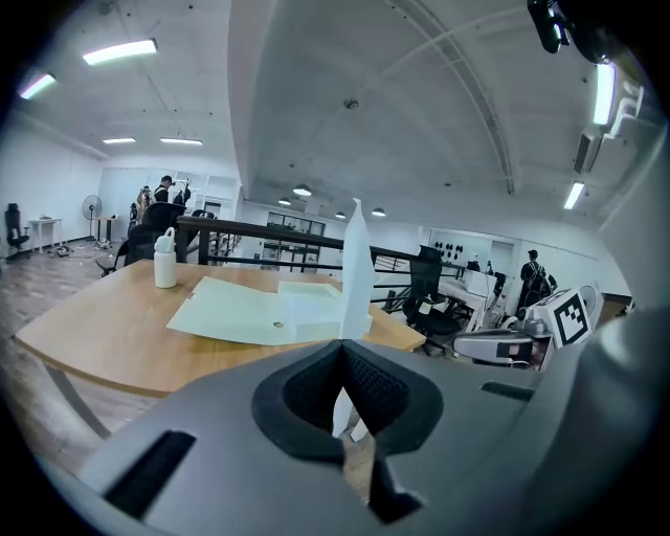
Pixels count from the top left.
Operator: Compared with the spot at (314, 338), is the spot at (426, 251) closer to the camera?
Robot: nope
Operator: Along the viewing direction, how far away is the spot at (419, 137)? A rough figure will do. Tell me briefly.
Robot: The camera is 2.53m from the spot at (419, 137).
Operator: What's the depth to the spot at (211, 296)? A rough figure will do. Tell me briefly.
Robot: Roughly 0.42m.
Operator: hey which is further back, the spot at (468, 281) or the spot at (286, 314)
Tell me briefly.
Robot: The spot at (468, 281), I'd say.
